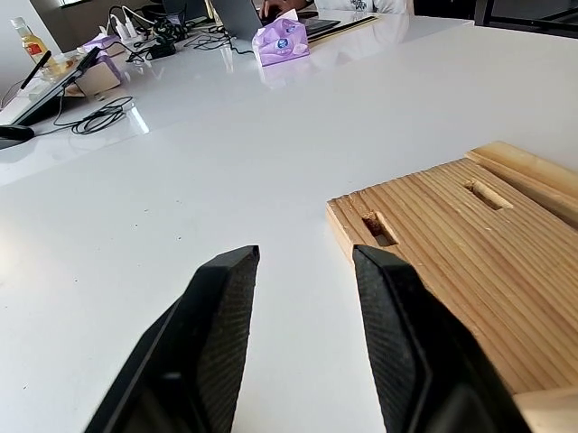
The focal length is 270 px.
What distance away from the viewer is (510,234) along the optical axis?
183 mm

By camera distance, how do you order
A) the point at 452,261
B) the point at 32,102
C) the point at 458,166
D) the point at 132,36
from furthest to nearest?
the point at 132,36
the point at 32,102
the point at 458,166
the point at 452,261

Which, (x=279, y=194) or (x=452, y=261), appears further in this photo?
(x=279, y=194)

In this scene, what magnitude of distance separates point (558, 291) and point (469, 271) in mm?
44

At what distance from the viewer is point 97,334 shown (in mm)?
212

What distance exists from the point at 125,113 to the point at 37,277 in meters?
0.437

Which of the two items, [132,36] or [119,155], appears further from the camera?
[132,36]

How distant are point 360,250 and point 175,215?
0.262 metres

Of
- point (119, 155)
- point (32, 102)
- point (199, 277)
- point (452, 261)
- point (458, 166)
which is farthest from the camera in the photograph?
point (32, 102)

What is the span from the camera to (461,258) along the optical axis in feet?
0.573

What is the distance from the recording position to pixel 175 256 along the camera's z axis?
25.7 centimetres

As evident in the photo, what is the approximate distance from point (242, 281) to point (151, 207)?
11.27 inches

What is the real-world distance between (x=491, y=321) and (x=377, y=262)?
0.113 meters

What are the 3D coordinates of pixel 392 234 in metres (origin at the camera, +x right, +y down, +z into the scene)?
(0.069, 0.000, 0.201)

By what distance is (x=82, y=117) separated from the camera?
1.978ft

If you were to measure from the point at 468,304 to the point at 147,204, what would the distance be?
1.082 feet

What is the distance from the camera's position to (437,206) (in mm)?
213

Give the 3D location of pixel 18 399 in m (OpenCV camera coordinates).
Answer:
(-0.193, 0.114, 0.184)

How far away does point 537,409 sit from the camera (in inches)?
4.28

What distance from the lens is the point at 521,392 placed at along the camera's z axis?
0.122 metres

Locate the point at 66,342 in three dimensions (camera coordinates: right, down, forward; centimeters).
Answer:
(-17.9, 8.3, 21.1)

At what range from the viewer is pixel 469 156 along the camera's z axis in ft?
0.886

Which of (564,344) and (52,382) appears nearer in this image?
(564,344)
